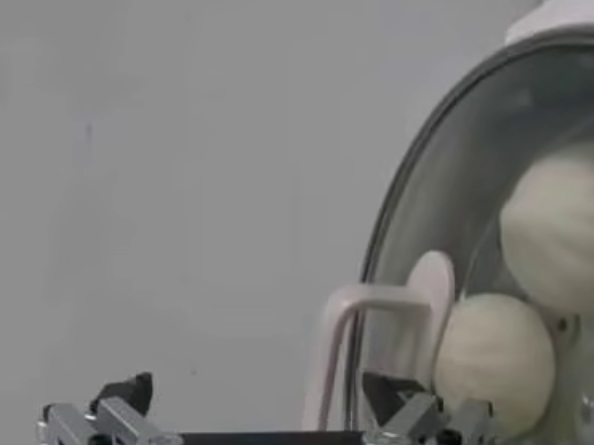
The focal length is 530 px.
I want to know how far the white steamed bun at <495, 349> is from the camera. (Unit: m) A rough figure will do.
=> 0.27 meters, roughly.
